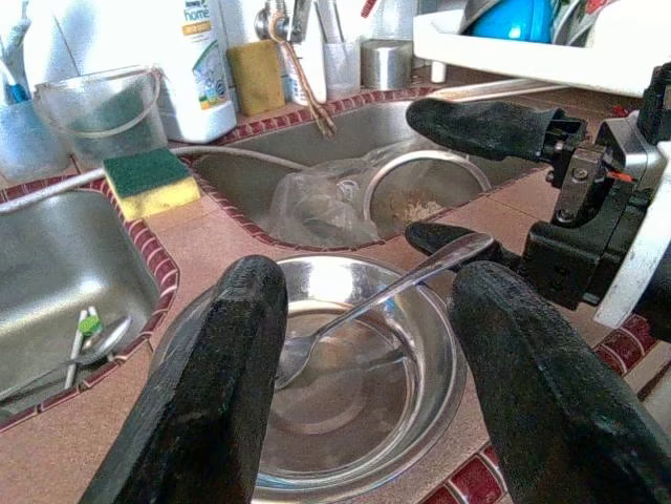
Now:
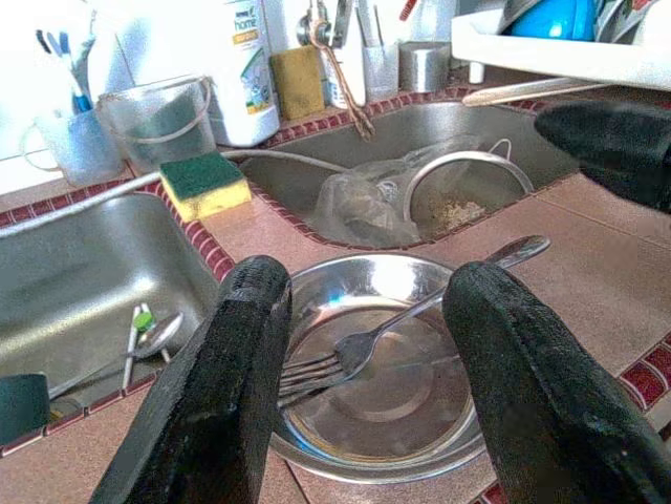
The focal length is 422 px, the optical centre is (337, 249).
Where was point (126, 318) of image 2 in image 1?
[70, 323]
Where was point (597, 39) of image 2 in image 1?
[553, 41]
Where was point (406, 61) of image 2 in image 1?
[368, 58]
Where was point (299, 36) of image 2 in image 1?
[257, 29]
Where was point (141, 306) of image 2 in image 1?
[87, 309]
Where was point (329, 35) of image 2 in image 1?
[287, 29]
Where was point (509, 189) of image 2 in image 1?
[468, 188]
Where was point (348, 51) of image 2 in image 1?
[308, 47]
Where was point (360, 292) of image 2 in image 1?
[300, 295]
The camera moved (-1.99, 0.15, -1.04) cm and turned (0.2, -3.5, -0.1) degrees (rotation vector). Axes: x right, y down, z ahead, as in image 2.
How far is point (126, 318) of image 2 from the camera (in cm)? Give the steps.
In image 1: (70, 323)
Lens distortion: small
Corrected for the turn = (70, 323) rotated by (-0.2, 3.5, 0.1) degrees = (105, 321)
Shift in x = 105 - 126 = -21 px
Pixels from centre = 105 - 337 = -232 px
Depth = (focal length × move right - pixels from centre × move ahead) / shift = (422 × (-1.99) - (-232) × (-1.04)) / (-21) = (-839.78 - 241.28) / (-21) = -1081.06 / (-21) = 51.5 cm
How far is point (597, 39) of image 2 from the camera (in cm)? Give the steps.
In image 1: (553, 41)
Lens distortion: small
Corrected for the turn = (553, 41) rotated by (-0.2, 3.5, 0.1) degrees = (587, 36)
Shift in x = 587 - 597 = -10 px
Pixels from centre = 587 - 337 = 250 px
Depth = (focal length × move right - pixels from centre × move ahead) / shift = (422 × (-1.99) - 250 × (-1.04)) / (-10) = (-839.78 - (-260)) / (-10) = -579.78 / (-10) = 58.0 cm
